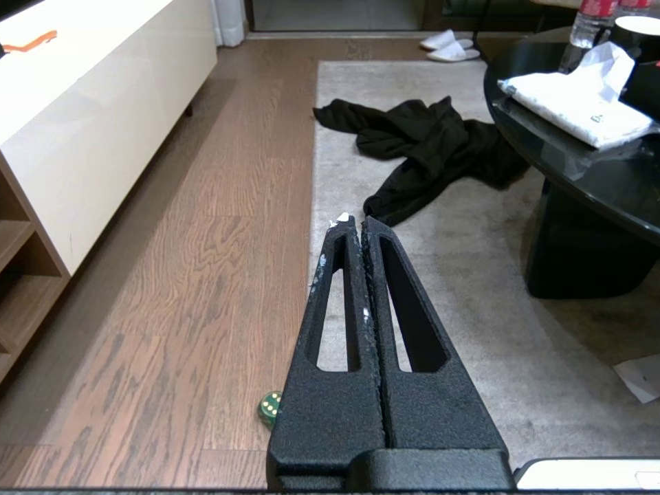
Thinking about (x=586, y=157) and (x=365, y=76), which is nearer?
(x=586, y=157)

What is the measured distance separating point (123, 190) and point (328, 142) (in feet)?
2.274

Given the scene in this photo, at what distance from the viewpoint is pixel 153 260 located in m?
1.073

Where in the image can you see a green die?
(269,408)

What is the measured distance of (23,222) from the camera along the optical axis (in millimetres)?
729

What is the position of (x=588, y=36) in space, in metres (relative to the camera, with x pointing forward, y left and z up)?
(0.896, -0.512, 0.419)

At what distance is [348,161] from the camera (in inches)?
55.18

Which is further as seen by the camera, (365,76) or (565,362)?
(365,76)

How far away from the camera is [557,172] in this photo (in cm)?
58.4

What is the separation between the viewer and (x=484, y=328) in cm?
91.4

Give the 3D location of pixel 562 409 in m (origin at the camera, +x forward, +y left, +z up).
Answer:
(0.784, -0.407, -0.284)

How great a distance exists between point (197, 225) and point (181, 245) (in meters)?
0.079

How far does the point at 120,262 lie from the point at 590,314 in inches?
41.76

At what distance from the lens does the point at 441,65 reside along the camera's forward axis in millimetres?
1994

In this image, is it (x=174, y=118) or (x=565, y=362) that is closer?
(x=565, y=362)

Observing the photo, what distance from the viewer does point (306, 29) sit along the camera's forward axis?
2407 millimetres

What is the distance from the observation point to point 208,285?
1.012 m

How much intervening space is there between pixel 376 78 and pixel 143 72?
1.071 metres
